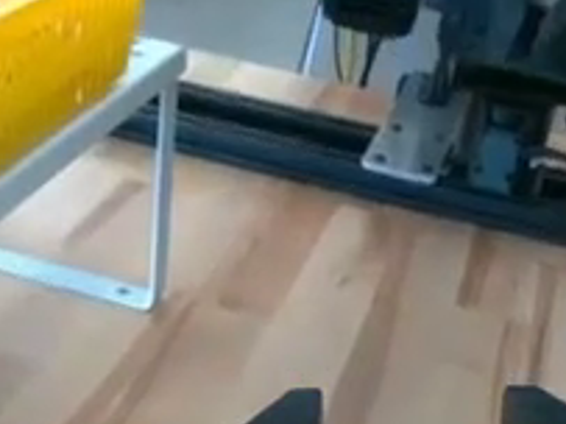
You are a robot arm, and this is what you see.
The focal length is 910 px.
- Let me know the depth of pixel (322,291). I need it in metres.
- 0.494 m, roughly.
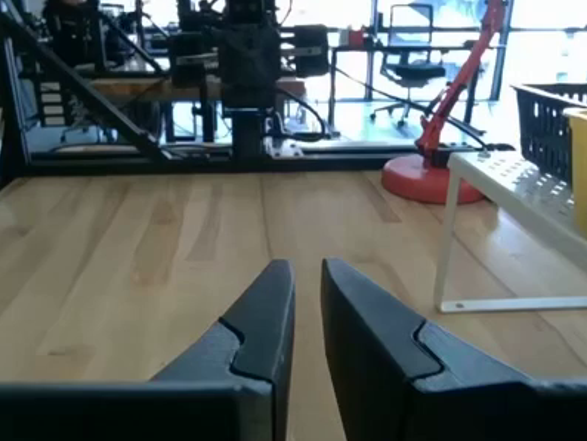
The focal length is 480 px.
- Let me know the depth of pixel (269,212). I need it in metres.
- 0.606 m, roughly.
